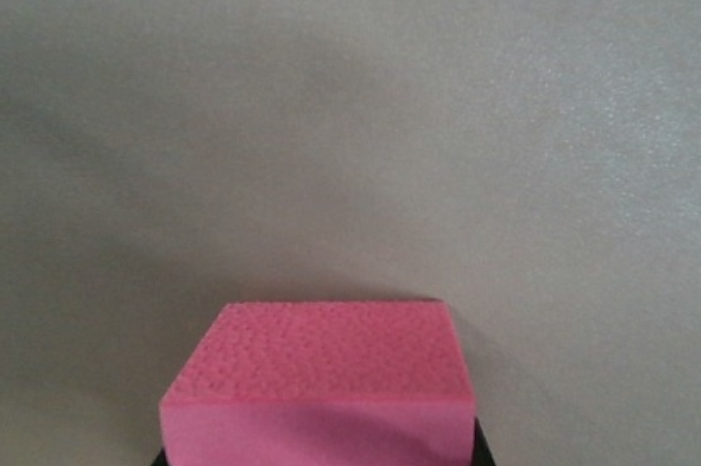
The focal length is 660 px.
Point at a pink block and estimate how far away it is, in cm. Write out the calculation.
Pixel: (320, 421)
Endpoints: (168, 455), (470, 455)
Span in the image = 470 − 168 = 302 px
Physical span ≈ 5.9 cm
Distance = focal length × physical span / span in the image = 660 × 5.9 / 302 = 12.9 cm
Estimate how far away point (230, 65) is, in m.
0.168
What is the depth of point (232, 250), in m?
0.177
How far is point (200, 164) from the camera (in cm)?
17.2
